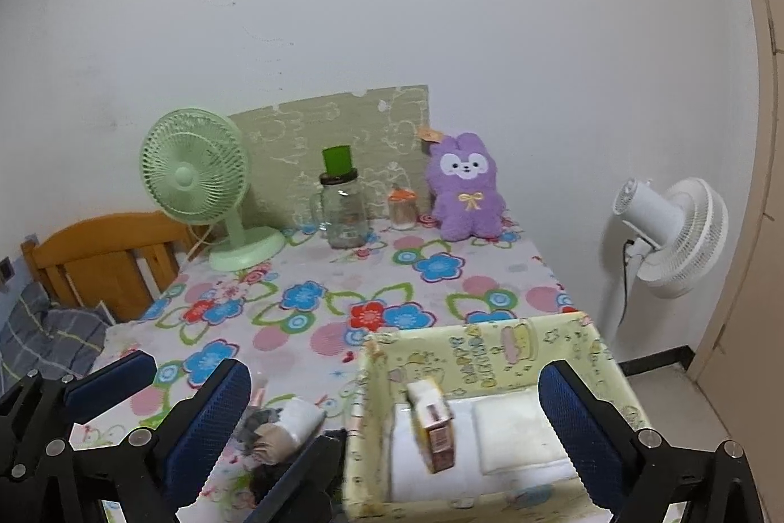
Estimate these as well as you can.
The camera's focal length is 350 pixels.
If a tape measure were stretched from the purple plush to the white fan, which way would it unroll in the image, right or left?
1. right
2. left
1
Looking from the camera, where would a wedge on the purple plush stop it from drifting sideways into the white fan, left or right?
1. right
2. left
1
